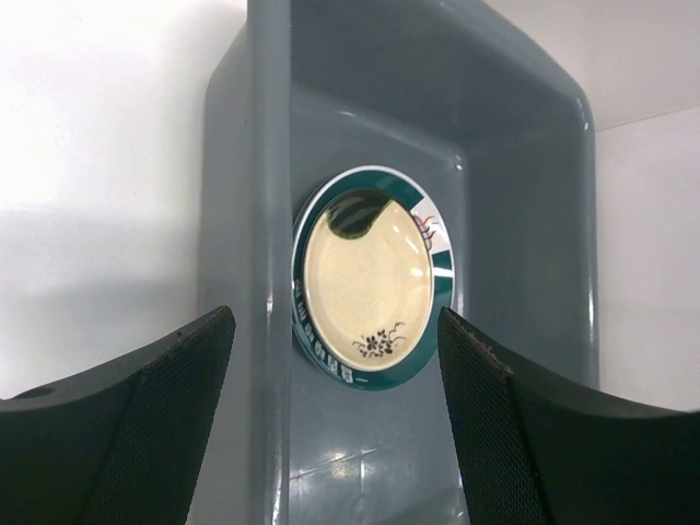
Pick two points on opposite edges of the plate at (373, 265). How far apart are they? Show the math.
Physical size ≈ 19.3 cm
Edge pixels: (372, 166), (372, 388)
Size in pixels = 388 − 166 = 222 px
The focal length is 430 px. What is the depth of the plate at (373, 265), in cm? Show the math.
Depth = focal length × physical size / size in pixels = 430 × 19.3 / 222 = 37.4 cm
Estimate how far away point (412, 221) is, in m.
0.401
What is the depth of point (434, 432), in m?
0.465
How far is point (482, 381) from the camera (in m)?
0.098
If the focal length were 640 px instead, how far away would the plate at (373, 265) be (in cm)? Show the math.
Depth = focal length × physical size / size in pixels = 640 × 19.3 / 222 = 55.6 cm
